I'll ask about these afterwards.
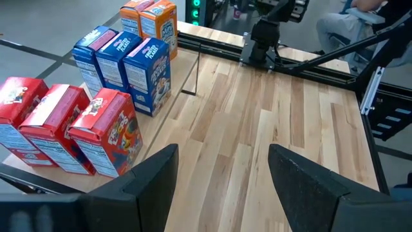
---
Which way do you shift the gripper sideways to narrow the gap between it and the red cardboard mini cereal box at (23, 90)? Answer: Left
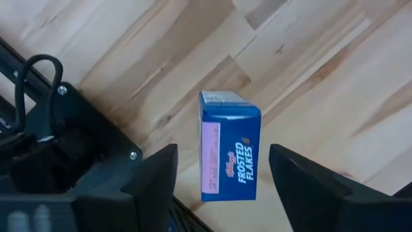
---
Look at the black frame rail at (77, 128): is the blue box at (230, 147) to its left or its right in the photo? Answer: Right
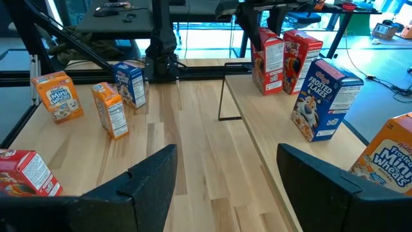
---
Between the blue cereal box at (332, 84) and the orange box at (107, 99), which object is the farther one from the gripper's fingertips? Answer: The orange box
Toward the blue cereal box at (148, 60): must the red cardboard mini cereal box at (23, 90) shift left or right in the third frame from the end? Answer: Right
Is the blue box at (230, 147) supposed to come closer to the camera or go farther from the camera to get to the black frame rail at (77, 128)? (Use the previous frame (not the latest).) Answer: Farther
